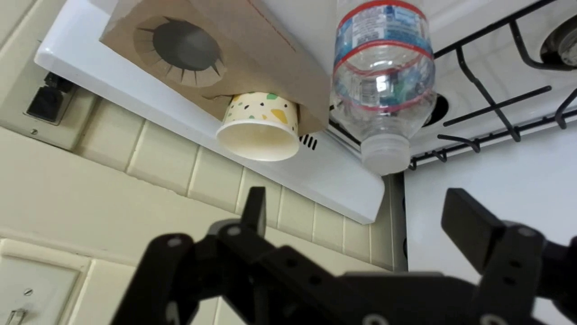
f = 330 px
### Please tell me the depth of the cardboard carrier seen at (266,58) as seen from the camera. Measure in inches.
approx. 12.4 in

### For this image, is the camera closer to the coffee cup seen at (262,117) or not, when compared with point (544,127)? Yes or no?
yes

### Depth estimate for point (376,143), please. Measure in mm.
approx. 190 mm

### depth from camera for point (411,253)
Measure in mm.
approx. 670 mm

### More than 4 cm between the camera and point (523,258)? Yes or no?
yes

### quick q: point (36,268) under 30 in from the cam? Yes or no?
yes

